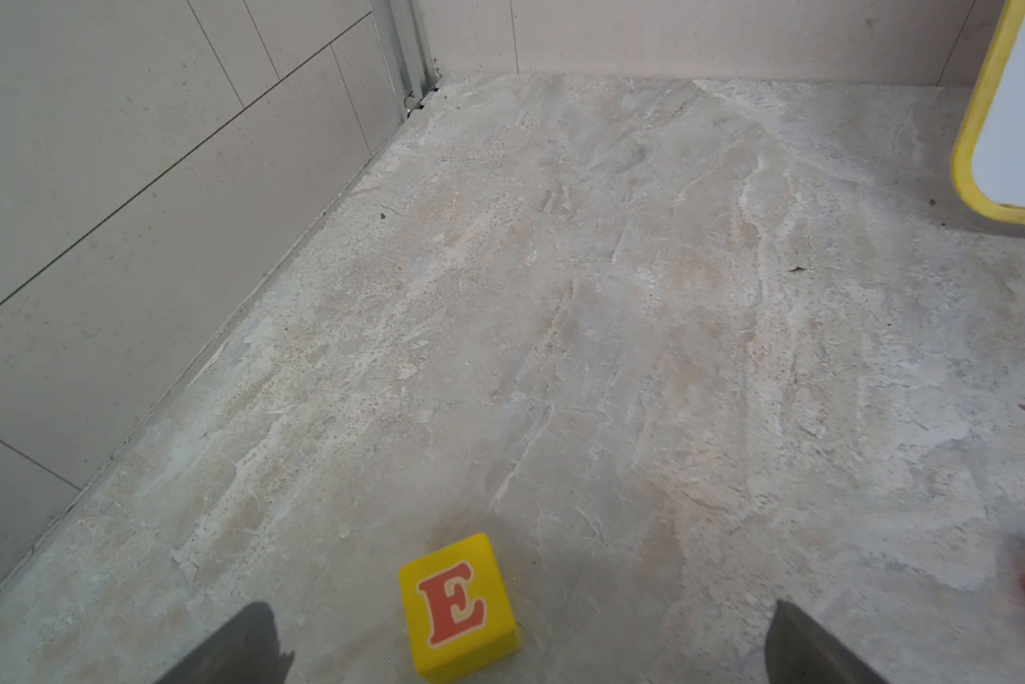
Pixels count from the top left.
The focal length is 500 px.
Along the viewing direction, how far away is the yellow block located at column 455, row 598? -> 144 mm
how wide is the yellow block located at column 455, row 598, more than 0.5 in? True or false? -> true
